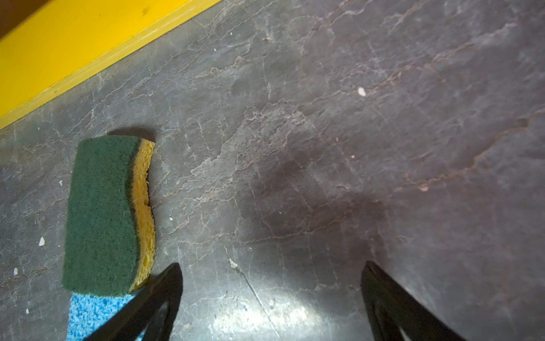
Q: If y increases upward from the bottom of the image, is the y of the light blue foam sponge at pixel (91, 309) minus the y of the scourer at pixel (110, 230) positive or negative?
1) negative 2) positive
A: 1
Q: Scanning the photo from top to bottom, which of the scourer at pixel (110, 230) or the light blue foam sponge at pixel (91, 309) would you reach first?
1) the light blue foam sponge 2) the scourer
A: 2
